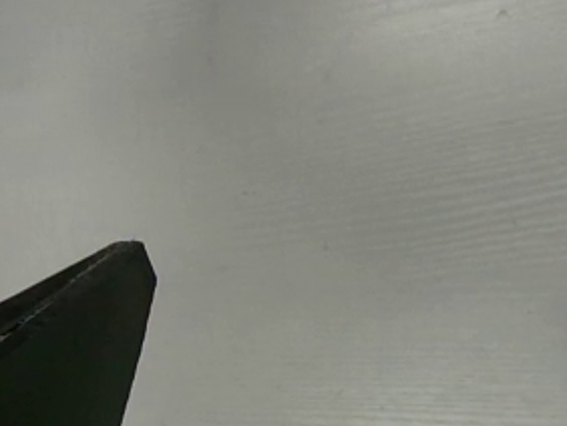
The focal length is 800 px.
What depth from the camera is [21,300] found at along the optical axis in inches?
4.65

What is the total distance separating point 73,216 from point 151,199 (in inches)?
1.98

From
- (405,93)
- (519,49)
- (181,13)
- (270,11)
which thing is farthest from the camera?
(181,13)

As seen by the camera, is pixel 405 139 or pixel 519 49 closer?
pixel 519 49

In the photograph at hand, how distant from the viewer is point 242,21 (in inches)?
12.83

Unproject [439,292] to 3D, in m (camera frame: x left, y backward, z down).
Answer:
(-0.059, -0.296, 0.030)

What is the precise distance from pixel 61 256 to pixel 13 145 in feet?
0.201

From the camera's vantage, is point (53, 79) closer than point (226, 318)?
No

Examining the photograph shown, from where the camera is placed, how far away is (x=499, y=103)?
27.3cm

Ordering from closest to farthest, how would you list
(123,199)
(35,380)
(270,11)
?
(35,380)
(270,11)
(123,199)

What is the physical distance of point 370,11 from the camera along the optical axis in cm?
29.5

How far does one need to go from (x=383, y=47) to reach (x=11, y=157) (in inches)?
8.31

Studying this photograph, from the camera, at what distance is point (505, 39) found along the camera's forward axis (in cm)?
26.8

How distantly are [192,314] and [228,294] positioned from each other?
23mm

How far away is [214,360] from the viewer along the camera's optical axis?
0.359m

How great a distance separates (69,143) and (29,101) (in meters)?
0.033

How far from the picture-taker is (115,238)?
14.97 inches

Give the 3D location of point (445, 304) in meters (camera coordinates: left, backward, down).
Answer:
(-0.061, -0.296, 0.034)

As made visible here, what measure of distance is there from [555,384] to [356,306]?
82 millimetres

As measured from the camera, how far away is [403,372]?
1.017ft

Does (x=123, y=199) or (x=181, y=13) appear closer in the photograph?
(x=181, y=13)

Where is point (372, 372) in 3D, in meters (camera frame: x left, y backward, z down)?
(-0.036, -0.317, 0.063)

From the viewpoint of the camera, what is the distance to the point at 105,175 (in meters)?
0.379
